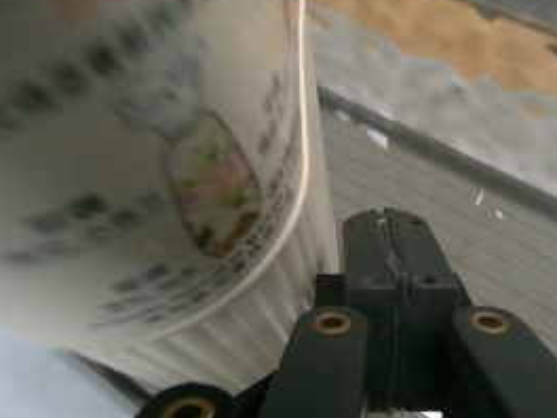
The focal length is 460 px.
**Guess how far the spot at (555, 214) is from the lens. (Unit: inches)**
7 in

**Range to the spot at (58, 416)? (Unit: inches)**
7 in

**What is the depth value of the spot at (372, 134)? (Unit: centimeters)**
22 cm

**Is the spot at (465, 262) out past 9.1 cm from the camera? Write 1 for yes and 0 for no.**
1

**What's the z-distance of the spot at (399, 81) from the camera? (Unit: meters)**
0.20 m

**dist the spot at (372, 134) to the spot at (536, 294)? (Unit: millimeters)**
102 mm

